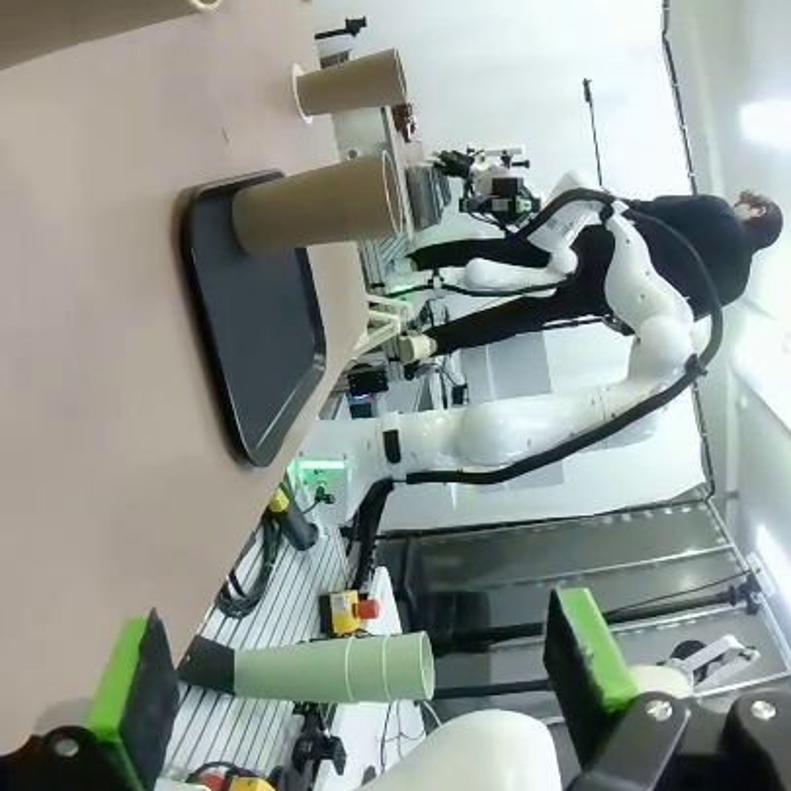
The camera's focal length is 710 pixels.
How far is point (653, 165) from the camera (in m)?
2.956
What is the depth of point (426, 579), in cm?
337.5
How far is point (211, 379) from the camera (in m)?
0.594
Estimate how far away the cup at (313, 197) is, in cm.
68.0
